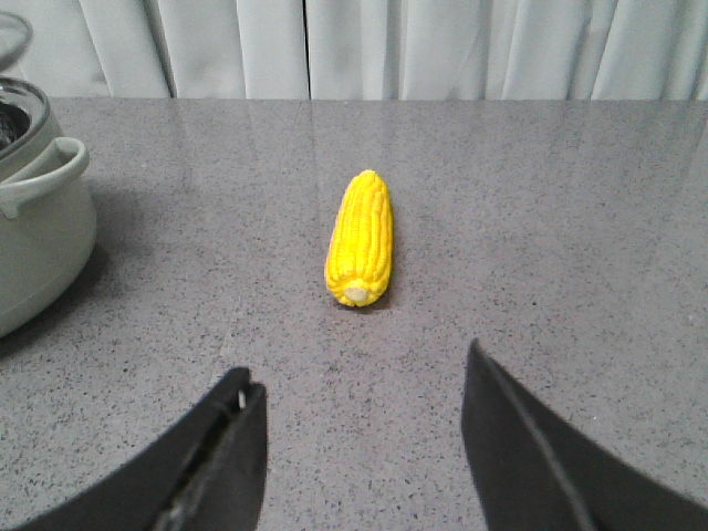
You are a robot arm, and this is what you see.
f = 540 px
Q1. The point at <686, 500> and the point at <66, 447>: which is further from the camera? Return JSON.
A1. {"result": "point at <66, 447>"}

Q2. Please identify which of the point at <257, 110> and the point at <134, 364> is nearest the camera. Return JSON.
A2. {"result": "point at <134, 364>"}

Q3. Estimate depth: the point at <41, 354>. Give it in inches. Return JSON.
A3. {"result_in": 15.6}

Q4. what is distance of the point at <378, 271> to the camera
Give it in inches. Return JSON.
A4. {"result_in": 16.1}

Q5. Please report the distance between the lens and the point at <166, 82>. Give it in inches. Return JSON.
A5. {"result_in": 30.4}

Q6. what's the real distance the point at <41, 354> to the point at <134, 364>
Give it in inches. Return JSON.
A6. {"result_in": 2.8}

